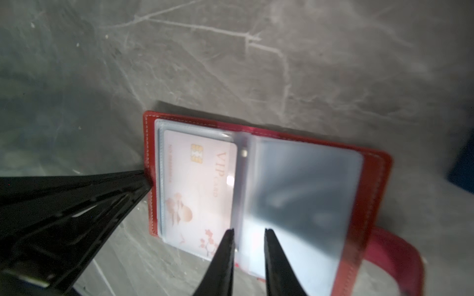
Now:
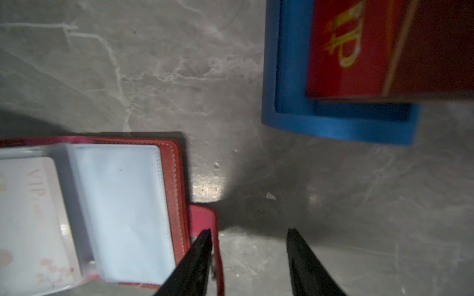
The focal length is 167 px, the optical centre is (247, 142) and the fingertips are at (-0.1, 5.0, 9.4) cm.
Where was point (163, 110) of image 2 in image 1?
[324, 137]
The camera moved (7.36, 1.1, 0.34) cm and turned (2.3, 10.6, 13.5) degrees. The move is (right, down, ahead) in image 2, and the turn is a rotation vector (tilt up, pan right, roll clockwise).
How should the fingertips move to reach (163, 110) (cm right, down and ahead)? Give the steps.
Same point in image 1: (324, 137)
Lens distortion: small
Corrected for the turn = (324, 137) rotated by (-2.3, -10.6, -13.5) degrees = (287, 131)
Shift in x = 287 - 163 = 124 px
Pixels from centre = 287 - 247 = 40 px
Depth = (focal length * move right - pixels from centre * move ahead) / shift = (167 * 7.36 - 40 * 0.34) / 124 = (1229.12 - 13.6) / 124 = 1215.52 / 124 = 9.8 cm
Right of the camera = (x - centre x) * depth / focal length = (163 - 247) * 9.8 / 167 = -4.9 cm
Down from the camera = (y - centre y) * depth / focal length = (110 - 142) * 9.8 / 167 = -1.9 cm
From the fingertips = (right, down, depth) - fingertips = (-4.9, -1.9, 9.8) - (-0.1, 5.0, 9.4) = (-4.8, -6.9, 0.4) cm
Between the fingers? no
